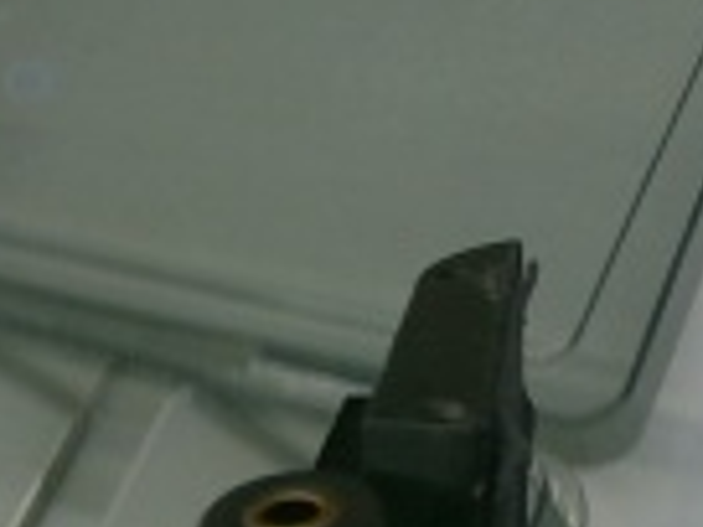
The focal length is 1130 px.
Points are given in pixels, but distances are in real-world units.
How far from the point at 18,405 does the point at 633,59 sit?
0.117 meters

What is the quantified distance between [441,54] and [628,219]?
0.055 metres

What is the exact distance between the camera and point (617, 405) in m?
0.160

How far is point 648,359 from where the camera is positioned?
160mm

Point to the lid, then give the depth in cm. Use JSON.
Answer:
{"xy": [266, 90], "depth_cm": 22.6}

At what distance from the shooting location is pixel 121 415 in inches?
7.87

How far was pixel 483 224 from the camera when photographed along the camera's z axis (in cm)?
19.0

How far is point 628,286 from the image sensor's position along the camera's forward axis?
0.568ft

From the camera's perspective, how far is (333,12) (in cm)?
23.1

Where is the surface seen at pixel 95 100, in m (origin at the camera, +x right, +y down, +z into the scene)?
(-0.050, -0.033, 0.242)

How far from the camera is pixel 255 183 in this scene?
215mm

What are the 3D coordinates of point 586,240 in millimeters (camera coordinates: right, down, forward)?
(39, -4, 181)

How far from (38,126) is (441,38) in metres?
0.085

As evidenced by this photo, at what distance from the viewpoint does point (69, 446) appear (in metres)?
0.200
